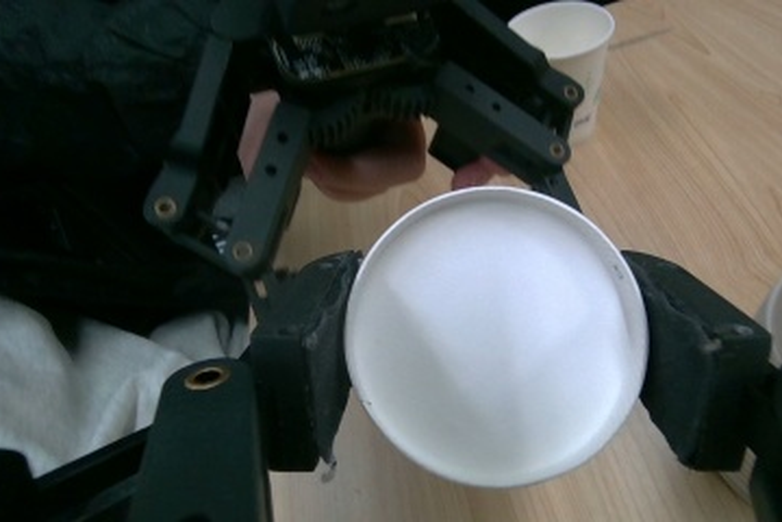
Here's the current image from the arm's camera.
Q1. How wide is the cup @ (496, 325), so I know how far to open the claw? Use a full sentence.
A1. The width across the cup @ (496, 325) works out to 5.1 cm.

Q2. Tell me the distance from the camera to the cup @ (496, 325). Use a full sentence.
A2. From the viewpoint of this photo, the cup @ (496, 325) is 8.2 cm away.

